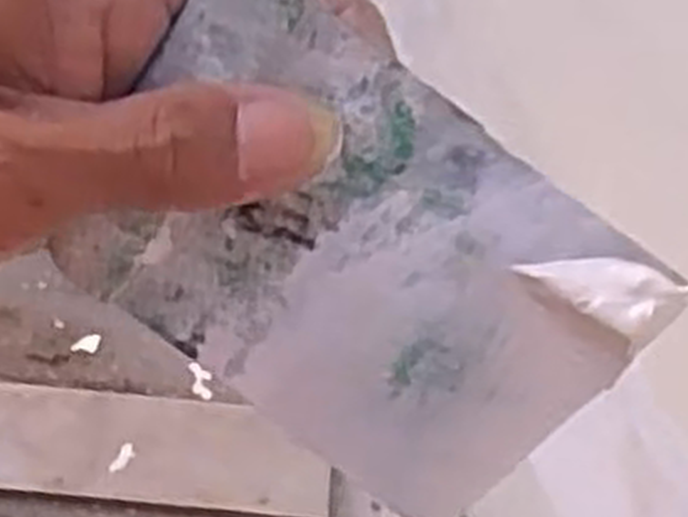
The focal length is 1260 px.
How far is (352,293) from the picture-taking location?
0.835 feet

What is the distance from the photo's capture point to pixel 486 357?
0.253 meters

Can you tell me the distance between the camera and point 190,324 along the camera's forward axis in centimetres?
26.6

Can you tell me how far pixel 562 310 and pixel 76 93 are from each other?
10.0 centimetres

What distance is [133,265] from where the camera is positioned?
26.1cm

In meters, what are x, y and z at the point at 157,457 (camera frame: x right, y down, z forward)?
(-0.101, 0.107, 0.670)

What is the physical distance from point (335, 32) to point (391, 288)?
0.169ft

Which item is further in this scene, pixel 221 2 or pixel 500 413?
pixel 500 413

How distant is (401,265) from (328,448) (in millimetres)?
47

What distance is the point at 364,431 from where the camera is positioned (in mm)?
266

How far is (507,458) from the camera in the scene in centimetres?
26.0

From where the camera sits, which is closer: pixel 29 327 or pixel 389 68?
pixel 389 68

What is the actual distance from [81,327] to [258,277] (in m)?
0.486

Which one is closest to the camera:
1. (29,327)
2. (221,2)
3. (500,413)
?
(221,2)

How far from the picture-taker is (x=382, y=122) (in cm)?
23.9

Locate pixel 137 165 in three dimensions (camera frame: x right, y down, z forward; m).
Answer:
(-0.037, -0.017, 0.225)

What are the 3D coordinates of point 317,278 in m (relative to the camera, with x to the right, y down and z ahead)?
(-0.006, 0.004, 0.255)

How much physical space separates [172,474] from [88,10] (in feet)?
1.530

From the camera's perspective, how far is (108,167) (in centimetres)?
22.4

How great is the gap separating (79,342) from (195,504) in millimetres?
128

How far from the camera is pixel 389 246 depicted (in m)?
0.249

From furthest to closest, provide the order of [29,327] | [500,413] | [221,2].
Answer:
[29,327] → [500,413] → [221,2]
